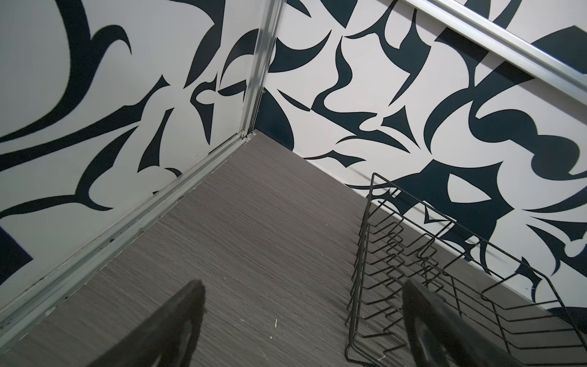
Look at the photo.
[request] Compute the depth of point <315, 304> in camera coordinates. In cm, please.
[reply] Approximately 35.0cm.
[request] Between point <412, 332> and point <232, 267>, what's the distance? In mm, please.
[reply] ~307mm
